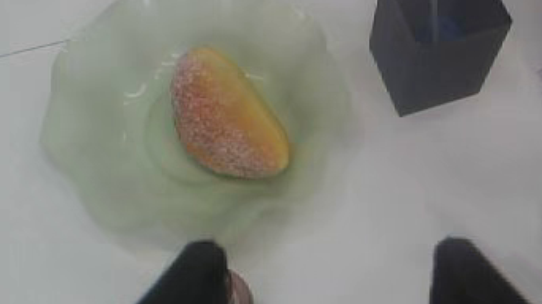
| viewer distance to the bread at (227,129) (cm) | 54.8 |
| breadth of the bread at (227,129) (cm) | 6.8 |
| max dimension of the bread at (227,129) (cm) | 10.6 |
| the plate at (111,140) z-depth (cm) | 59.4 |
